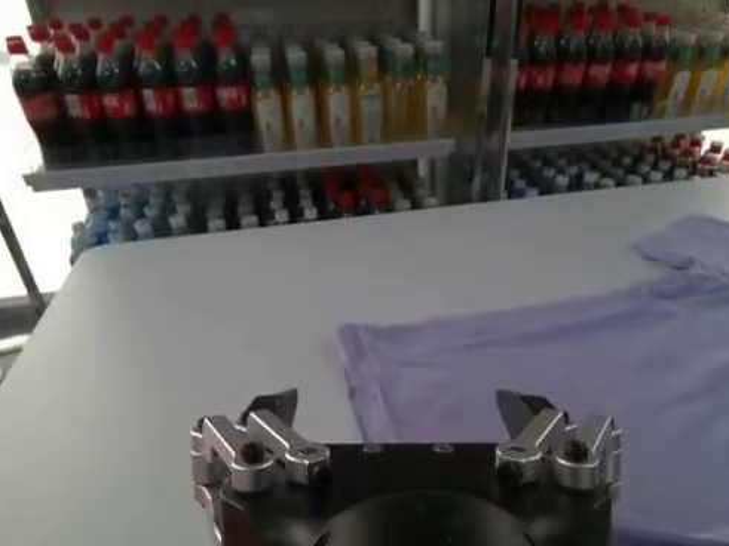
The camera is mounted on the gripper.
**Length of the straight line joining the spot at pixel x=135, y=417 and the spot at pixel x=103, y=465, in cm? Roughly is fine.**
Approx. 4 centimetres

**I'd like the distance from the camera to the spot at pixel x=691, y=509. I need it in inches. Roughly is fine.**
Approx. 10 inches

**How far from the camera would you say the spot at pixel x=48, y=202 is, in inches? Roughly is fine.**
Approx. 61 inches

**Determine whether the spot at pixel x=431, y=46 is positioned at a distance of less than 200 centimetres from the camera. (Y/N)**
Y

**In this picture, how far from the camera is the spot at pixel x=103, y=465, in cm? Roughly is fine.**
Approx. 30 centimetres

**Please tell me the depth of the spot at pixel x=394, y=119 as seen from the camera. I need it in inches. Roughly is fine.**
Approx. 43 inches

